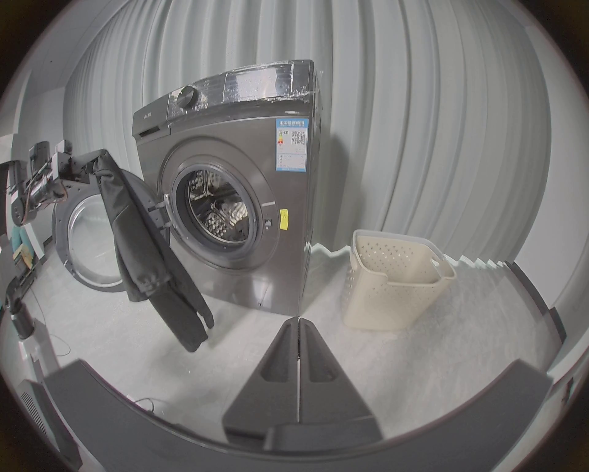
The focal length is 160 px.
(1) From the camera, how far is the point at [368, 122]? A rough figure will do. Say it as you would aloud.
Solution: Six hundred ninety millimetres.
(2) Between the point at [364, 201] and the point at [230, 316], what's the distance? A rough figure will do. Say it as you would aloud.
Solution: Nine hundred sixty-eight millimetres.
(3) Calculate the distance from the point at [368, 122] to the point at [379, 309]. A rough figure will do. Say it as you would aloud.
Solution: Eight hundred ninety-seven millimetres.
(4) Of the point at [364, 201] and the point at [230, 316], is the latter farther from the camera? Yes or no?
Solution: No.
